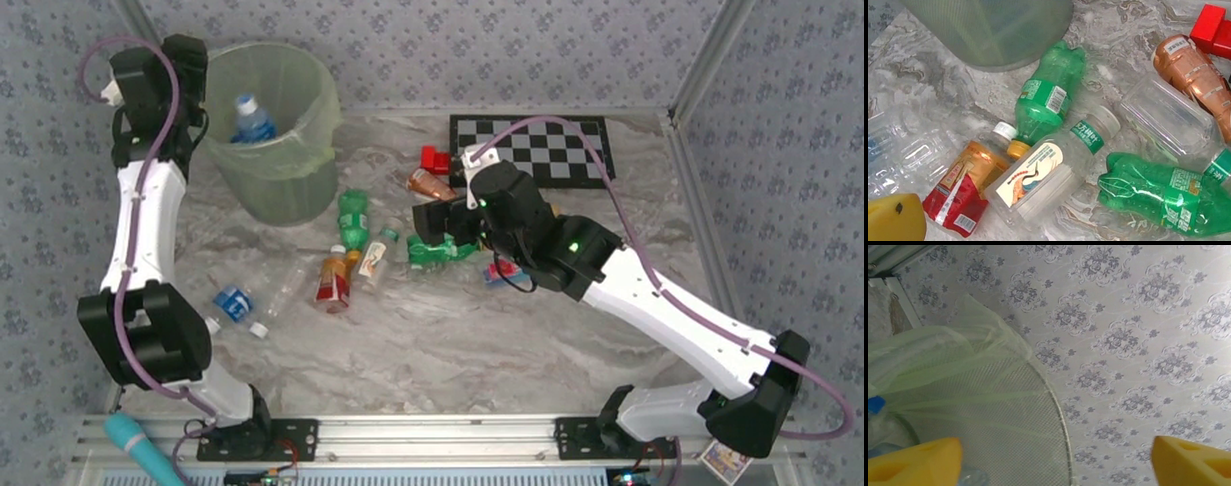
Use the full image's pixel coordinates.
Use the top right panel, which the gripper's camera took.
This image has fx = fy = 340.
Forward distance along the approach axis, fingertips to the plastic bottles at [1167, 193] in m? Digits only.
0.173
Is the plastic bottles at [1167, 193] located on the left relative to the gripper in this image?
No
